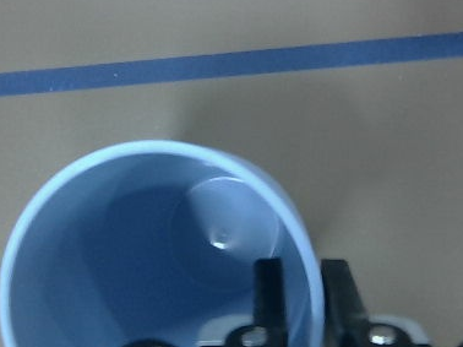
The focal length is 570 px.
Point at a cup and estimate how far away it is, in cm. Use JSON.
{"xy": [141, 242], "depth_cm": 21.5}
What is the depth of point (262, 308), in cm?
12.9
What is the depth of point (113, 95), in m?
0.23
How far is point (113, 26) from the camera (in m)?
0.23
